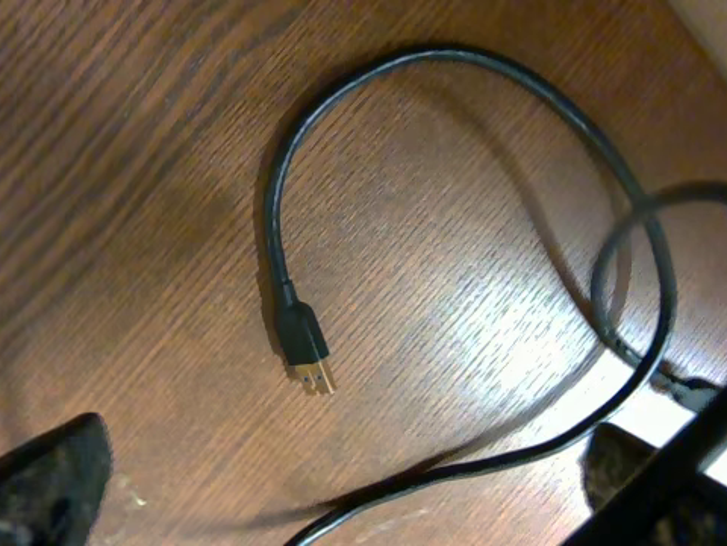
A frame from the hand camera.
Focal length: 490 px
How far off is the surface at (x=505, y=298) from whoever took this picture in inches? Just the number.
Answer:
7.7
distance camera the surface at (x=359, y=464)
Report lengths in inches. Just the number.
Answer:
7.6
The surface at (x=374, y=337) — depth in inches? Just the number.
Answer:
7.3
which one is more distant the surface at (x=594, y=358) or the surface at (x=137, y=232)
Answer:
surface at (x=594, y=358)
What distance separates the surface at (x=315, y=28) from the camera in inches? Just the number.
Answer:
6.3
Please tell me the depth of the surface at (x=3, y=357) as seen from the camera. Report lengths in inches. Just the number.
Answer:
6.2
